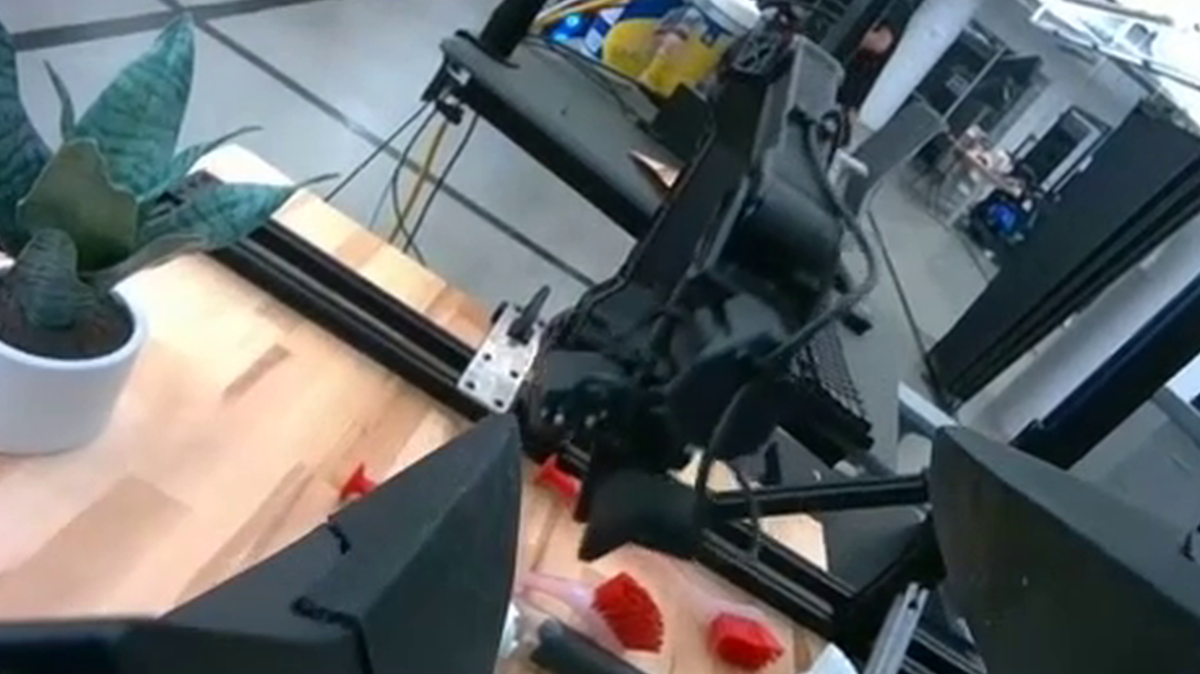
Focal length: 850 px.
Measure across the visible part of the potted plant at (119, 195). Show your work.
Actual span ≈ 22.3 cm
Opposite edges: (94, 435), (134, 63)
Span in the image = √((134 − 94)² + (435 − 63)²) = 374 px
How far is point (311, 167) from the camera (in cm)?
250.6
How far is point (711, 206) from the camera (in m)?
0.681
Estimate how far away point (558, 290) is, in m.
2.783
